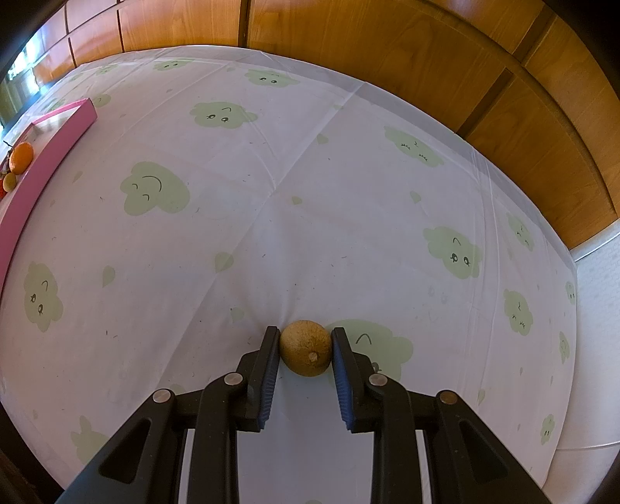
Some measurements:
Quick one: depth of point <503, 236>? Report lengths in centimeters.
19.0cm
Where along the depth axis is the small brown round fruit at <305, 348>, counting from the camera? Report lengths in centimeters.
10.5cm
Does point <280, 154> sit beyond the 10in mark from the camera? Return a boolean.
false
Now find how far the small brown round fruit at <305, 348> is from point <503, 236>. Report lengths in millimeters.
243mm
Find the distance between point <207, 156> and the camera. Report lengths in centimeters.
15.2cm
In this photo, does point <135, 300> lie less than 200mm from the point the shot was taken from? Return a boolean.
true
